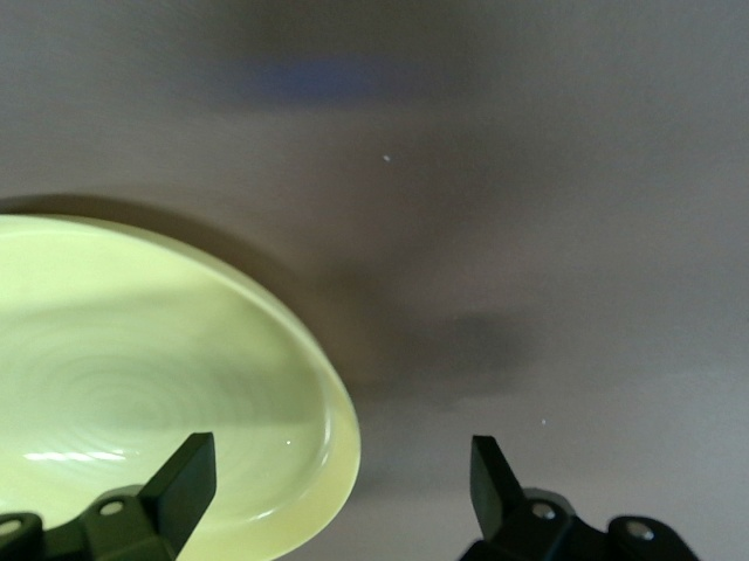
so is the yellow plate near x=142, y=344 left of the tool tip or what
Answer:
Yes
